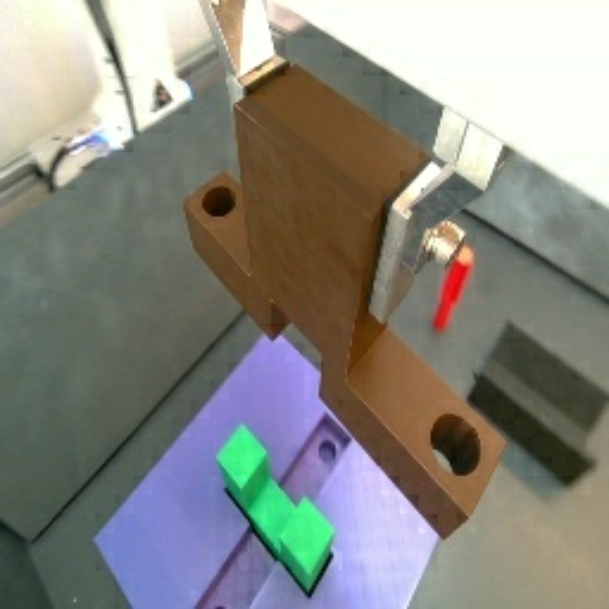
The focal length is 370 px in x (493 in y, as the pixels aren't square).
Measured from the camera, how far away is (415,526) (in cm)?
32.6

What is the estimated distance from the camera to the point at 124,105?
53.5 cm

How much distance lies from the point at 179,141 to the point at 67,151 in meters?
0.284

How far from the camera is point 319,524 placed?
0.277 m

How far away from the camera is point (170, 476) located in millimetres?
350

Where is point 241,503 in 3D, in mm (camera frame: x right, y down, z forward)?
(-49, 129, 325)

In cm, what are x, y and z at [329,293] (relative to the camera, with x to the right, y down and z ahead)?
(1.3, -0.4, 14.8)

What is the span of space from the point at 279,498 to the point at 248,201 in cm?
23.2

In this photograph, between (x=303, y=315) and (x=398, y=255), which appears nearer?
(x=398, y=255)

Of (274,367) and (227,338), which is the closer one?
(274,367)

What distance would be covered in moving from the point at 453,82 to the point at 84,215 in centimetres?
41.4

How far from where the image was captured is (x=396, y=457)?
17.0 cm

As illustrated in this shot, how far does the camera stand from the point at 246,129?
14.2cm

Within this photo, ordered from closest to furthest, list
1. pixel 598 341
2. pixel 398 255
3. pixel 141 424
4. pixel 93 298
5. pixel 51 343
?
1. pixel 398 255
2. pixel 51 343
3. pixel 93 298
4. pixel 141 424
5. pixel 598 341

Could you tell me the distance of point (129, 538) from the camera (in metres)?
0.325

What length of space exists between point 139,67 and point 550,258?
622 millimetres

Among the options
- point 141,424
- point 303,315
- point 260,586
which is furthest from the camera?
point 141,424

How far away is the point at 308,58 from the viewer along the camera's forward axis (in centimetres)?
56.1

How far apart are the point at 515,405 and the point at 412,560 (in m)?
0.174

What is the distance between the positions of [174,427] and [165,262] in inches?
5.72

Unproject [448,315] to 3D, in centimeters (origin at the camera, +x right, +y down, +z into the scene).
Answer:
(19.2, 0.8, 47.3)

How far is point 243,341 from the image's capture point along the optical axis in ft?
1.599

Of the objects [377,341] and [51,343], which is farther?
[51,343]
